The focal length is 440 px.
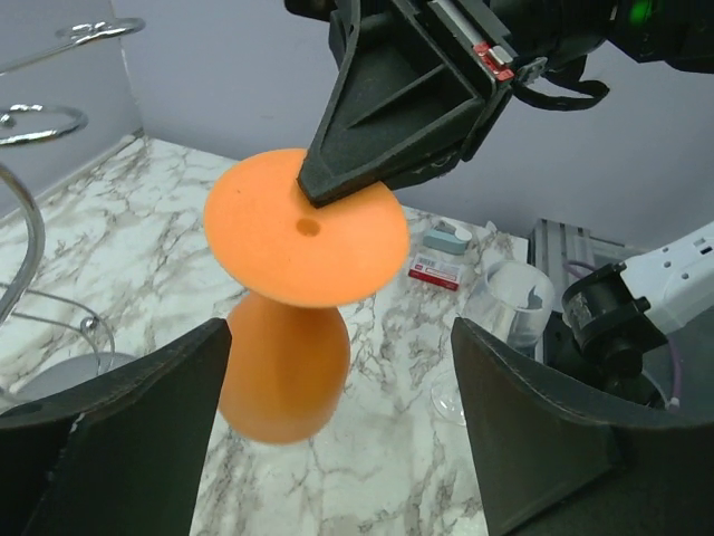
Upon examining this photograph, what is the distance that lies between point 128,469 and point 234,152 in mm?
796

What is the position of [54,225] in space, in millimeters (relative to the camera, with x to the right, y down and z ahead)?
(-429, -68, 606)

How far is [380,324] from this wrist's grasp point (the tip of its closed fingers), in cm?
39.6

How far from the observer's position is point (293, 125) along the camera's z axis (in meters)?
0.743

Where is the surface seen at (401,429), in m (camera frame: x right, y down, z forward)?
(0.041, 0.159, 0.445)

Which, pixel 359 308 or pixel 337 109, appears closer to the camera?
pixel 337 109

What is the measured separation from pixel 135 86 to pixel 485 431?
88.7 cm

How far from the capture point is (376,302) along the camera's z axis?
567 mm

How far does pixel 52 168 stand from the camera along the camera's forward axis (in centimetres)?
67.4

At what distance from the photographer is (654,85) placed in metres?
0.560

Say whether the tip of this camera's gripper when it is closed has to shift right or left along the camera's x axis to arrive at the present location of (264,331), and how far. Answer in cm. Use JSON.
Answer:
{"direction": "left", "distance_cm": 3.9}

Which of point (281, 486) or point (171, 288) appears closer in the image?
point (281, 486)

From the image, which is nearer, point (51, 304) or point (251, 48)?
point (51, 304)

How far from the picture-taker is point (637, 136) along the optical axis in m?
0.606

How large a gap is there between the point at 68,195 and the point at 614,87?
794 mm

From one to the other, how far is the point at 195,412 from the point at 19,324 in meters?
0.499

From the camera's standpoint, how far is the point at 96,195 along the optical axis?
2.176ft

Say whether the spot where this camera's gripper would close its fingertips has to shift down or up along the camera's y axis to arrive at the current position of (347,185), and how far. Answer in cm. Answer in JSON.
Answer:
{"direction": "up", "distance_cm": 5.2}

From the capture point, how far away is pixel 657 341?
39.8 cm

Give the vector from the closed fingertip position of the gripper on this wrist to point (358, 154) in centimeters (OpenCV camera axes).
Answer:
(0.6, -6.6, 2.5)

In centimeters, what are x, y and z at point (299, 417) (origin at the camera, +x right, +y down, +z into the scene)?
(-3.3, 7.7, 23.6)

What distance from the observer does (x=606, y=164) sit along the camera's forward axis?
2.103ft

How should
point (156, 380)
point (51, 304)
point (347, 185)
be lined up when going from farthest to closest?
point (51, 304), point (347, 185), point (156, 380)

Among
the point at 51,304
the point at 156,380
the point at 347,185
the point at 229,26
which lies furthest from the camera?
the point at 229,26

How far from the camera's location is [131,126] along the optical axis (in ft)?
2.675

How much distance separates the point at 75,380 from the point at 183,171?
16.42 inches

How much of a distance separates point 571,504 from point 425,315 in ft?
1.617
